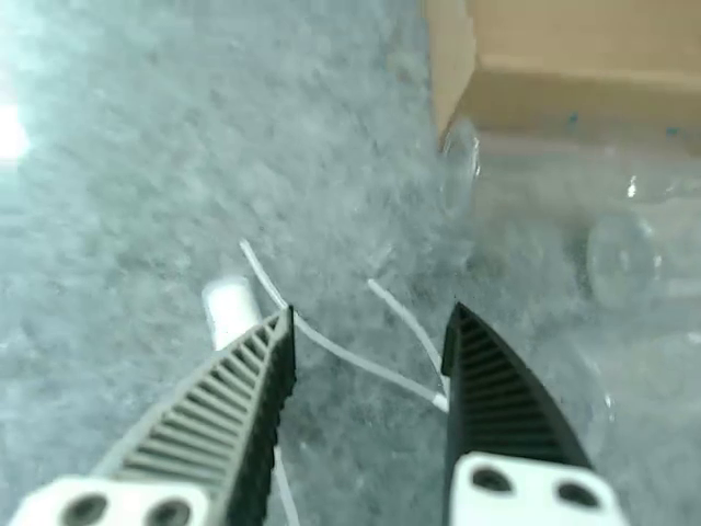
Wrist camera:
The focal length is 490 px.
If I'm looking through this camera, how far away is the surface at [536, 235] (cm)?
18.6
is the surface at [137, 499] closer than 10 centimetres to the camera
(Y/N)
Y
distance camera the surface at [64, 289]
Measure in cm.
16.9
Between the surface at [631, 187] and the surface at [90, 357], which is nearer the lens?
surface at [90, 357]
What is the depth value of the surface at [437, 361] (cm)?
17.0
What's the depth of the surface at [618, 464] in this frame (cm)?
16.4
